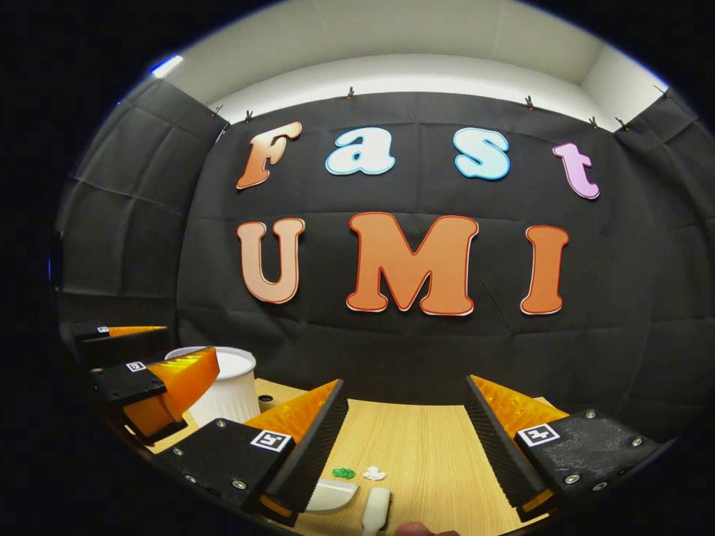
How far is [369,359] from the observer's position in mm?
688

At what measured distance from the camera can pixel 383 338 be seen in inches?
26.74

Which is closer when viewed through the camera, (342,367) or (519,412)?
(519,412)

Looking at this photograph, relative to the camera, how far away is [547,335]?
1.768 feet

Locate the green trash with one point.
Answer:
(344, 473)

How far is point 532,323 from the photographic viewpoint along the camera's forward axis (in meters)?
0.559

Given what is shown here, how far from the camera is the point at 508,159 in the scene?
63.0 centimetres

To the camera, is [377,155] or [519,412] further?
[377,155]

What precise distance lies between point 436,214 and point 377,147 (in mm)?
363

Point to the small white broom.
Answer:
(376, 510)

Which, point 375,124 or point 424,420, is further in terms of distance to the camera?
point 375,124

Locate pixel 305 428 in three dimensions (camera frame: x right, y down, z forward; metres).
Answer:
(-0.028, 0.082, 0.084)

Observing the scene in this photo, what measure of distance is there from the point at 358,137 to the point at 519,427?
0.968 meters

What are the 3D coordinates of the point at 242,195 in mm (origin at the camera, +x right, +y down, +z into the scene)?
(-496, -341, 884)

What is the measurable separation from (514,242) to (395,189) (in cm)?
41.7

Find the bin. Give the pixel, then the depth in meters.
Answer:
(229, 394), 0.380 meters

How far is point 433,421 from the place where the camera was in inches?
21.73

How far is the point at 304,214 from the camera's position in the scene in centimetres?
78.5

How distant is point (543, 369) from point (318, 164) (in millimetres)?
1132

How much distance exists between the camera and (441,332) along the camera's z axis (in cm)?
63.6
